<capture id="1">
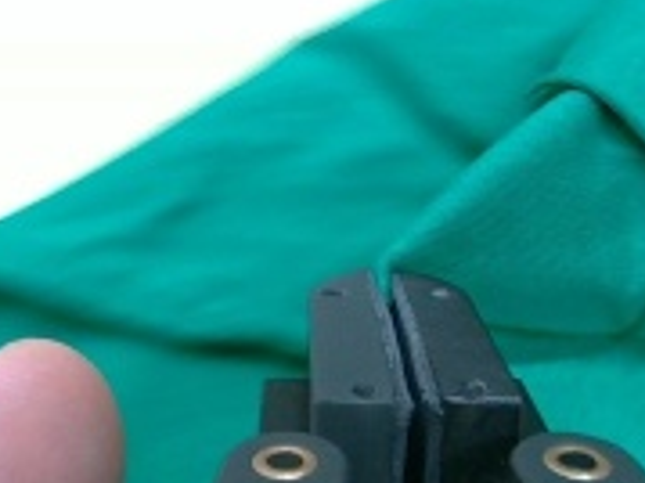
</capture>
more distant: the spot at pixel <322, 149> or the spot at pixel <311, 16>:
spot at pixel <311, 16>
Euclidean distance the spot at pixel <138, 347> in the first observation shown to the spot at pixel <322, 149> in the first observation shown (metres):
0.062
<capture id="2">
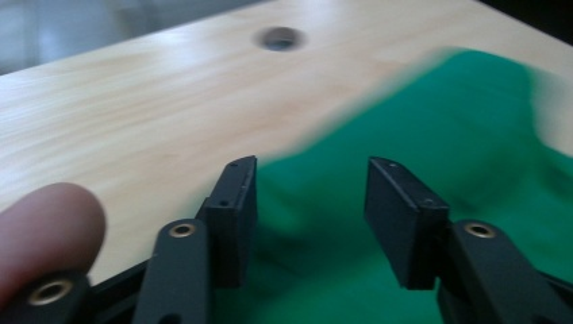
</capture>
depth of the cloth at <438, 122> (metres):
0.238
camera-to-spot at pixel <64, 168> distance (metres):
0.221
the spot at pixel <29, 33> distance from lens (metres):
1.679
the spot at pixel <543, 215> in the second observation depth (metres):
0.190
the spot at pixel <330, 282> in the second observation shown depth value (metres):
0.169
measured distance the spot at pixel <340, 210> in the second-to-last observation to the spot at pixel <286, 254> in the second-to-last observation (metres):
0.016
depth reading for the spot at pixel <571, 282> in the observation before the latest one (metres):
0.161
